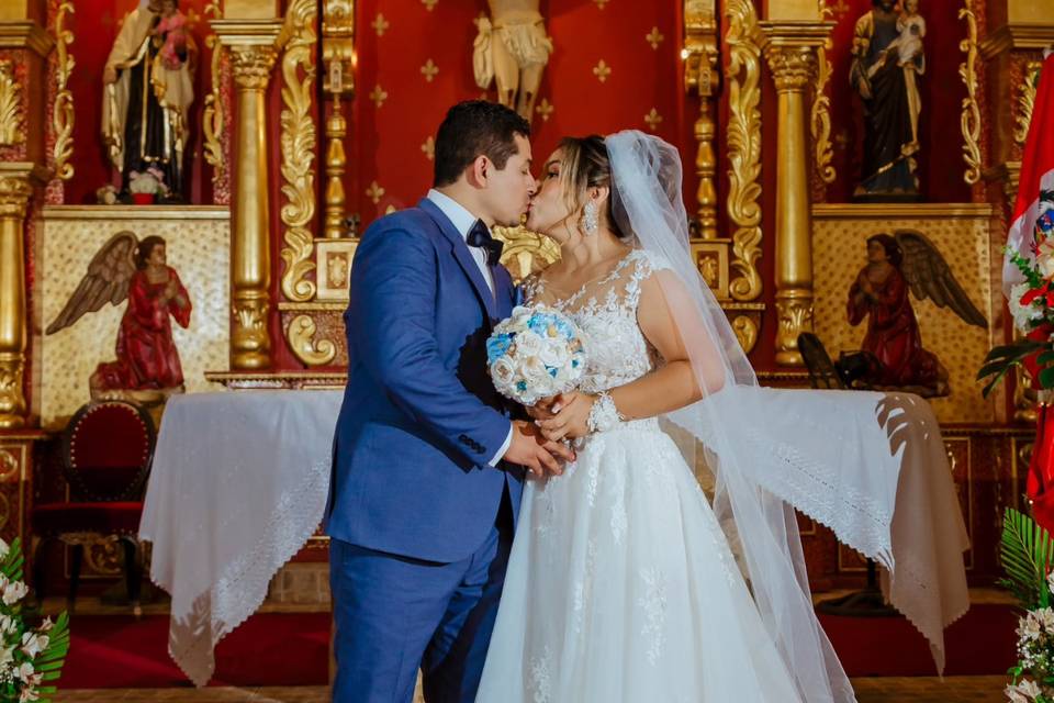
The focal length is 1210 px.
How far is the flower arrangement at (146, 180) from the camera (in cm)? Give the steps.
Edge pixels: (128, 187), (168, 187)
True span: about 25.1 cm
Apparent span = 168 - 128 = 40 px
Depth = focal length * true span / apparent span = 1210 * 25.1 / 40 = 759.3 cm
